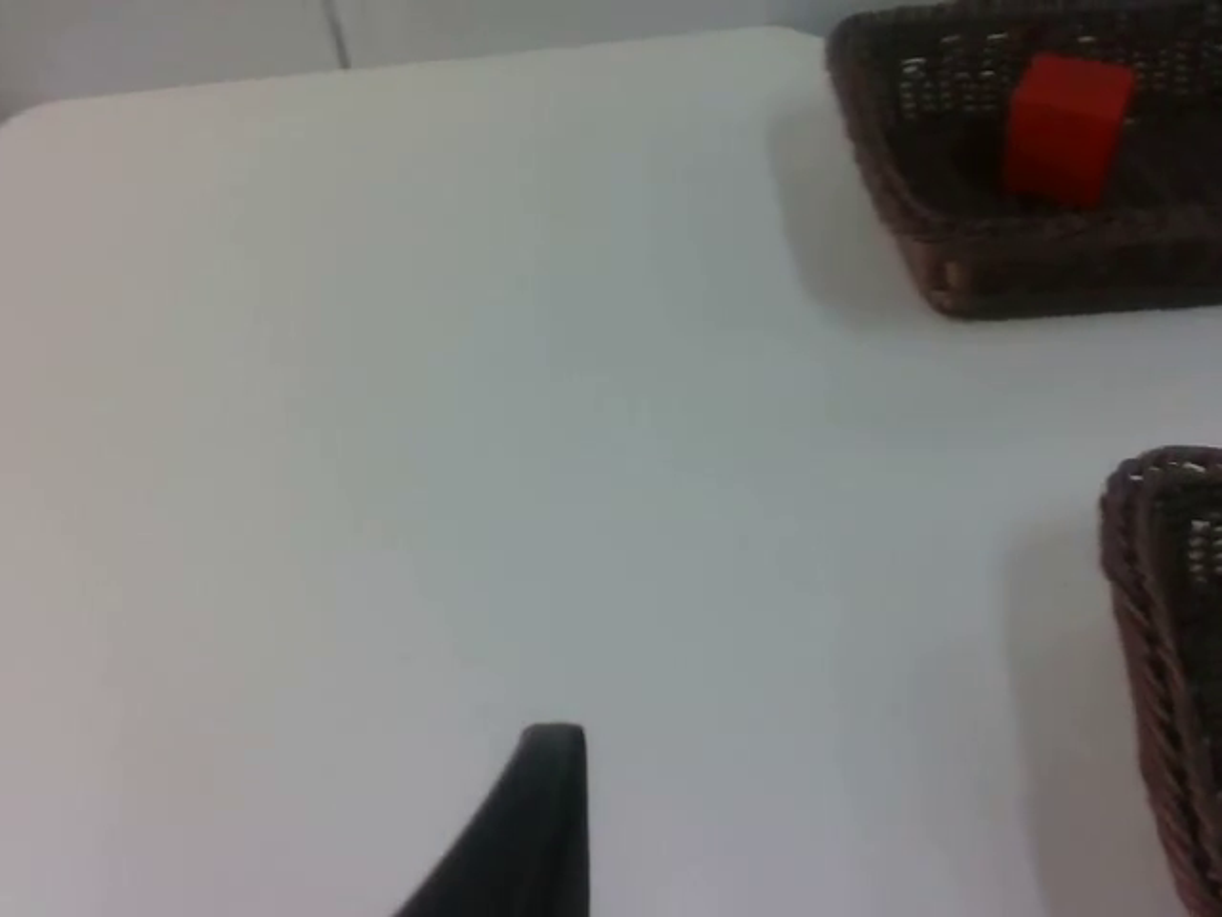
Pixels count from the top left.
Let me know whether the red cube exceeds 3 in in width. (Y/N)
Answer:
N
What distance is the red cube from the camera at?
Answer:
Roughly 21.9 in.
